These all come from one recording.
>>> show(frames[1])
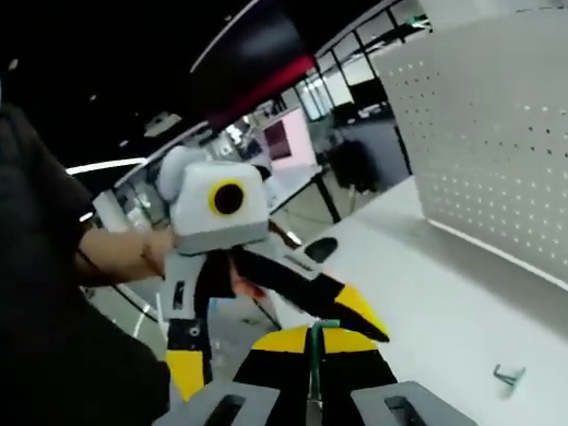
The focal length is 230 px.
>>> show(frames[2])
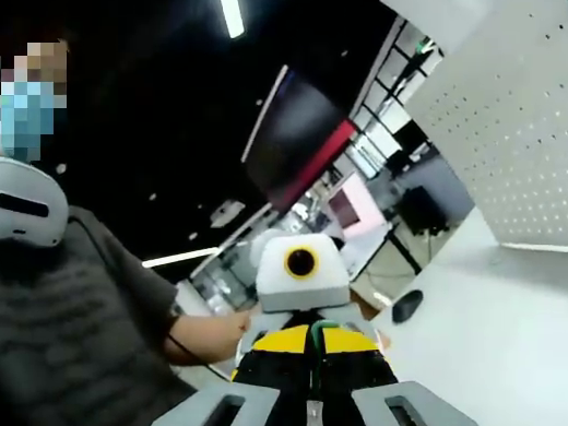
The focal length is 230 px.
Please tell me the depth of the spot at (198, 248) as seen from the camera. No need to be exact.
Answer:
It's 5491 mm away.
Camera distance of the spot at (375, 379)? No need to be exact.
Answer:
Roughly 57 mm from the viewpoint.
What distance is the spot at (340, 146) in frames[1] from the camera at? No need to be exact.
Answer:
The camera is 2696 mm from the spot at (340, 146) in frames[1].
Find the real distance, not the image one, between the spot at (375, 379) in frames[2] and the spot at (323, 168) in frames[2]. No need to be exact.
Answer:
approx 774 mm
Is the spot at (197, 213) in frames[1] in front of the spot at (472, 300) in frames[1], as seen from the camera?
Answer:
Yes.
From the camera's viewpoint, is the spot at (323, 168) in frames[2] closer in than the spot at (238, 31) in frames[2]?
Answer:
Yes.
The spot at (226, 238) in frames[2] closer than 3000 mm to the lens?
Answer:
No.
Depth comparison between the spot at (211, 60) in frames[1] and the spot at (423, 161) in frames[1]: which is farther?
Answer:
Farther: the spot at (211, 60) in frames[1]
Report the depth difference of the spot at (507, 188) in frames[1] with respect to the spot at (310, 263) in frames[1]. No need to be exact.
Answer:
About 30 mm further away.
